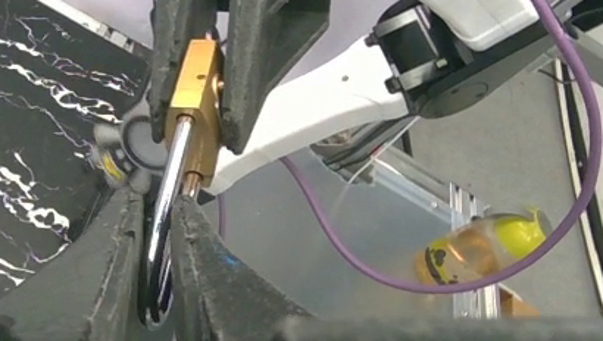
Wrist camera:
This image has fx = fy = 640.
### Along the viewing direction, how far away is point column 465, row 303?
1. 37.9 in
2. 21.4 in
1

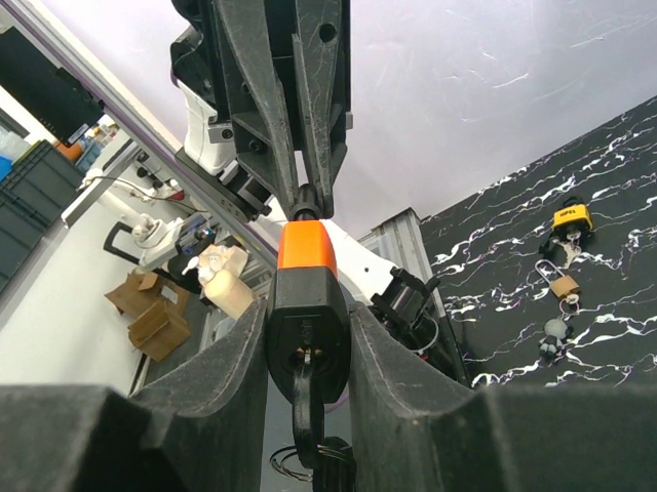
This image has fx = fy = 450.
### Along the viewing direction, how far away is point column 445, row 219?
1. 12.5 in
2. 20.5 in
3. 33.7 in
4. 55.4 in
3

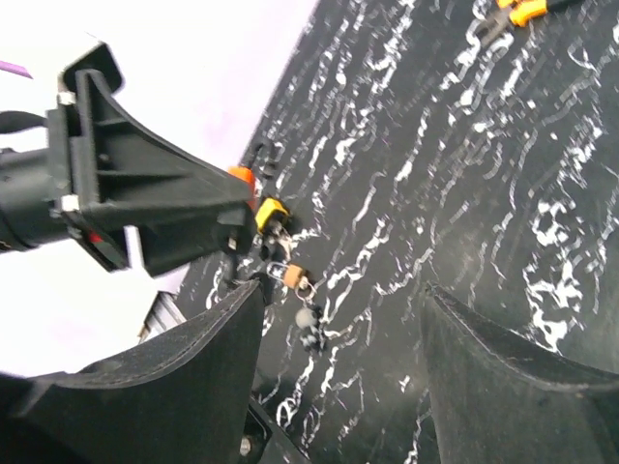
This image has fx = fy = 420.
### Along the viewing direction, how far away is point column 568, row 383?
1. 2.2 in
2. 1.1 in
1

